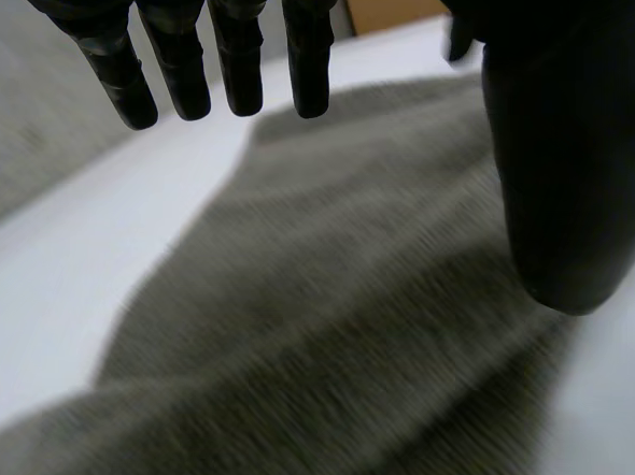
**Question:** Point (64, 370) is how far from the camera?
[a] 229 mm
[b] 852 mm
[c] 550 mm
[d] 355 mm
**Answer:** a

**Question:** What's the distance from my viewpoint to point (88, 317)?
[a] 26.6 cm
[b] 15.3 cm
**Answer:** a

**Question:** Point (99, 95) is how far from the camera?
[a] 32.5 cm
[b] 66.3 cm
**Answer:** b

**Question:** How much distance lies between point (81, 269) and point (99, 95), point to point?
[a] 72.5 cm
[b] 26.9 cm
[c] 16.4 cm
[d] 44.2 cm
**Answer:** d

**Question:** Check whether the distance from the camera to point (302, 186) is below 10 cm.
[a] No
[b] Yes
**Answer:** a

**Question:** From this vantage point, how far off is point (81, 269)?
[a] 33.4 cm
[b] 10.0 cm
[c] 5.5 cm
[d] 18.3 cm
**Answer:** a

